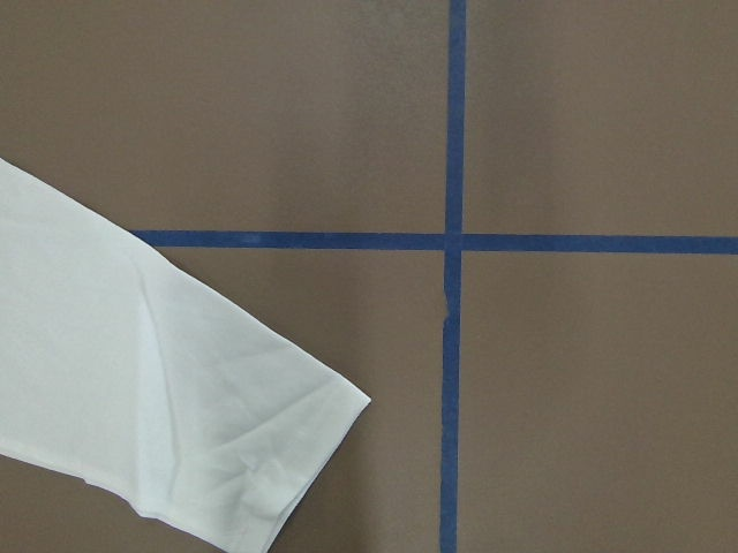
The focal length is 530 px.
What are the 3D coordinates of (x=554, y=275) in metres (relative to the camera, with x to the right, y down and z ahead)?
(0.107, 0.001, 0.311)

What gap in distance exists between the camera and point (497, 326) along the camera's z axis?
0.31 metres

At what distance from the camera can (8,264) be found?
0.33 m

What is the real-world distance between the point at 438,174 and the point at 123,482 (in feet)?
0.87

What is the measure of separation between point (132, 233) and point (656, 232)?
31.2cm

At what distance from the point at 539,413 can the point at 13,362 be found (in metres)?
0.32

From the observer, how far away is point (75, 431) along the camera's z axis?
32.4 cm

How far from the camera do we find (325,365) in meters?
0.32

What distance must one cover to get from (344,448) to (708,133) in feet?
0.92

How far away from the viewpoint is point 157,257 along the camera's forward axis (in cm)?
32.3

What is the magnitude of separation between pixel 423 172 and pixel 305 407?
15.6 cm

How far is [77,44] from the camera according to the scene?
1.084 ft

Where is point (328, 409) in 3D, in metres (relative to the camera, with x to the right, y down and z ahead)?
(-0.025, 0.079, 0.314)

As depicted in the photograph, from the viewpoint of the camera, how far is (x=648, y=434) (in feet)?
1.00

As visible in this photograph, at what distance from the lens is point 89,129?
32.9 cm

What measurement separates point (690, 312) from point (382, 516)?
21.4 cm

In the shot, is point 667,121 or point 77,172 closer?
point 667,121

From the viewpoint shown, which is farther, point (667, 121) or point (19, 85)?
point (19, 85)

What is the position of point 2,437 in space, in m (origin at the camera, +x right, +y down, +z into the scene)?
(-0.226, 0.100, 0.326)

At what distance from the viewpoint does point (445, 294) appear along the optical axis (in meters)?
0.31
